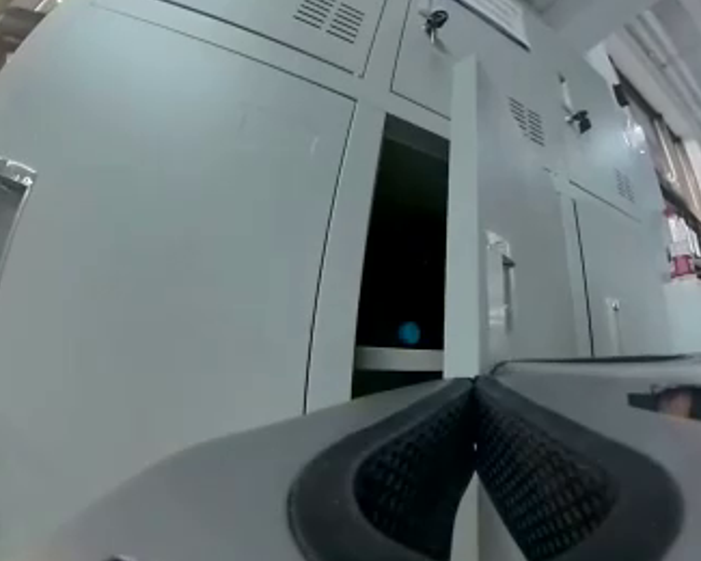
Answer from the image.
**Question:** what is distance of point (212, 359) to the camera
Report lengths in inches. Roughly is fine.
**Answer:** 8

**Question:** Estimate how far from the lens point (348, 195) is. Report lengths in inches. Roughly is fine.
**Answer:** 10

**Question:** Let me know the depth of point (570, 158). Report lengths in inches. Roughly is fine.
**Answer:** 15

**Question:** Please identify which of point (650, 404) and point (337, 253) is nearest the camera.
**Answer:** point (650, 404)

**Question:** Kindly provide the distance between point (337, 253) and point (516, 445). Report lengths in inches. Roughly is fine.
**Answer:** 7

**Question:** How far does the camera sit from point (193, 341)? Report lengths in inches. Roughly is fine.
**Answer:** 8

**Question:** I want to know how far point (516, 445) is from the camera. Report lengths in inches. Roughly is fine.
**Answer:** 3

